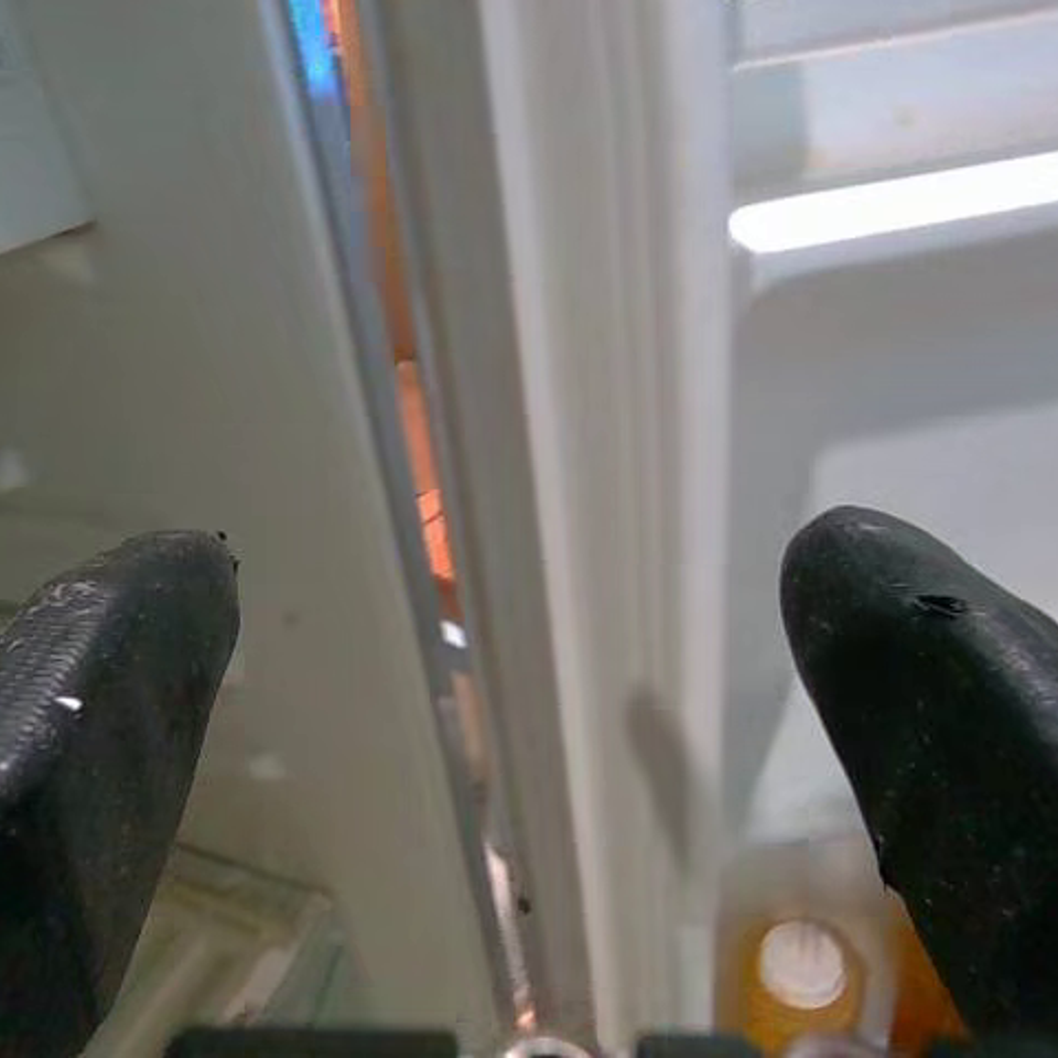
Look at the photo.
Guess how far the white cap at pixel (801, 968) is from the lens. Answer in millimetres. 426mm
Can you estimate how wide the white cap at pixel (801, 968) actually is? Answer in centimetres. 4.1cm
